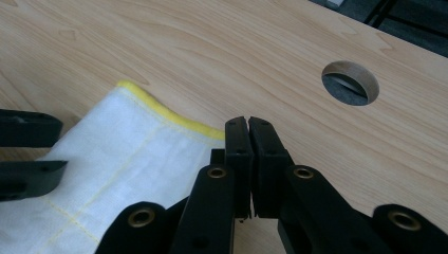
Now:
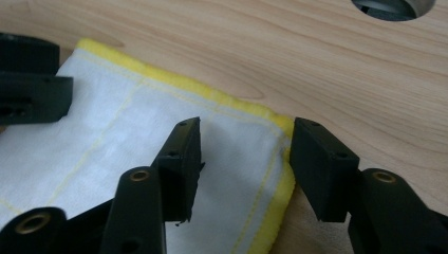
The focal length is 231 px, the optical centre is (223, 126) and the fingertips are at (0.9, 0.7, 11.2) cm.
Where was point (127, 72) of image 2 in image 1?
[155, 114]
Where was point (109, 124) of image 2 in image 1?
[135, 151]
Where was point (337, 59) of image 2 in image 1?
[306, 126]
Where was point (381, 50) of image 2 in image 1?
[337, 124]
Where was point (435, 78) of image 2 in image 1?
[367, 151]
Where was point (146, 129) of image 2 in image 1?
[162, 159]
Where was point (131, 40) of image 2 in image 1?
[155, 81]
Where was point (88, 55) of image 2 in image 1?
[129, 94]
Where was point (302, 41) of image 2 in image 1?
[283, 107]
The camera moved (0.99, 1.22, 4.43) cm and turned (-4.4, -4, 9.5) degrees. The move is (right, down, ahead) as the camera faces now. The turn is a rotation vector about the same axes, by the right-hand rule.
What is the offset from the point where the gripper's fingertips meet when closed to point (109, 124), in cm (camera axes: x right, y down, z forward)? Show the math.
Same point in image 1: (135, 151)
Lens distortion: small
With the camera's turn undone = (135, 151) rotated by (4.4, 4, -9.5) degrees = (157, 145)
Disparity in x = 157 - 109 = 48 px
Pixels from centre = 157 - 223 = -66 px
Depth = (focal length * move right - pixels from centre * move ahead) / disparity = (231 * 0.99 - (-66) * 4.43) / 48 = (228.69 - (-292.38)) / 48 = 521.07 / 48 = 10.9 cm
Right of the camera = (x - centre x) * depth / focal length = (109 - 223) * 10.9 / 231 = -5.4 cm
Down from the camera = (y - centre y) * depth / focal length = (124 - 126) * 10.9 / 231 = -0.1 cm
Offset = (right, down, depth) - fingertips = (-5.4, -0.1, 10.9) - (0.9, 0.7, 11.2) = (-6.3, -0.8, -0.3) cm
Is that point where the fingertips would close? no
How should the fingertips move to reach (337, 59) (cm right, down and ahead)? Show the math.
Same point in image 1: (306, 126)
Lens distortion: small
With the camera's turn undone = (306, 126) rotated by (4.4, 4, -9.5) degrees = (322, 92)
Disparity in y = 92 - 59 = 33 px
Pixels from centre = 92 - 126 = -34 px
Depth = (focal length * move down - pixels from centre * move ahead) / disparity = (231 * 1.22 - (-34) * 4.43) / 33 = (281.82 - (-150.62)) / 33 = 432.44 / 33 = 13.1 cm
Right of the camera = (x - centre x) * depth / focal length = (337 - 223) * 13.1 / 231 = 6.5 cm
Down from the camera = (y - centre y) * depth / focal length = (59 - 126) * 13.1 / 231 = -3.8 cm
Offset = (right, down, depth) - fingertips = (6.5, -3.8, 13.1) - (0.9, 0.7, 11.2) = (5.6, -4.5, 1.9) cm
Is that point where the fingertips would close? no
